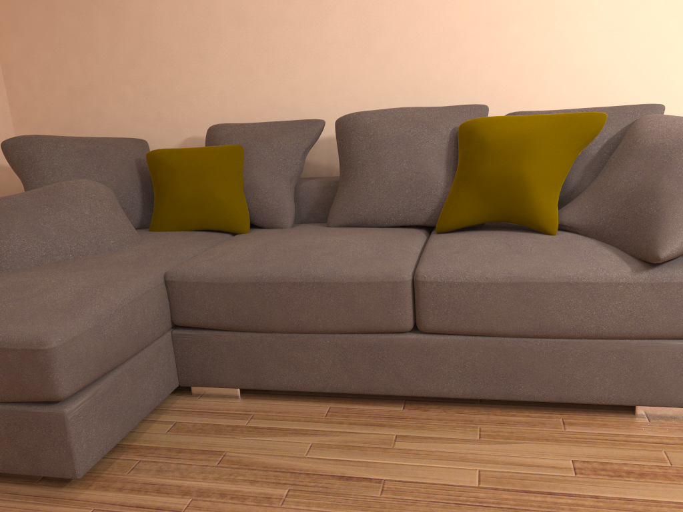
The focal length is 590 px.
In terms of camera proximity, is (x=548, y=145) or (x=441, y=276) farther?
(x=548, y=145)

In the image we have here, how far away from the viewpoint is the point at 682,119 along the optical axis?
2240mm

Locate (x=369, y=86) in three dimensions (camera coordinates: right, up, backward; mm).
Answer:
(159, 976, -3402)

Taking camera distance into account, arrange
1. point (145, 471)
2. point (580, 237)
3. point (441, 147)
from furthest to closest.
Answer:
point (441, 147)
point (580, 237)
point (145, 471)

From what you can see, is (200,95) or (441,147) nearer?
(441,147)

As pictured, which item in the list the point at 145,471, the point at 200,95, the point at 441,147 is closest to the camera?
the point at 145,471

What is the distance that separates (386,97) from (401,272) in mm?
1589

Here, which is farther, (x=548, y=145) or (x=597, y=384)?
(x=548, y=145)

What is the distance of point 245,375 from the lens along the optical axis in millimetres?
2386

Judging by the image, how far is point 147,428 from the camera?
2.26 meters

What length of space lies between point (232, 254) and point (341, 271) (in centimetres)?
55

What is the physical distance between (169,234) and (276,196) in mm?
572

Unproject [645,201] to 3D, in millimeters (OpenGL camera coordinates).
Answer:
(1052, 188, -2049)

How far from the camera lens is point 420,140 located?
278 centimetres

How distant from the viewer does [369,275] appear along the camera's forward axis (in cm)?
216

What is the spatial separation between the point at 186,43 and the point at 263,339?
2143 mm

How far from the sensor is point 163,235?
2951 mm

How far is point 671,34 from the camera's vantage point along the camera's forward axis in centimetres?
300

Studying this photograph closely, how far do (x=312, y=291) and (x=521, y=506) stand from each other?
1001 millimetres

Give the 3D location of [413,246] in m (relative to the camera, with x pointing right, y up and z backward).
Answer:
(0.30, 0.04, -2.45)

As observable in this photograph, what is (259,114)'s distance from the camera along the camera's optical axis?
11.8 ft

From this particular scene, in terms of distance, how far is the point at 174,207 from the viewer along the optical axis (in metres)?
3.03

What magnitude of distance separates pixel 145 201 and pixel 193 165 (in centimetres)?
42
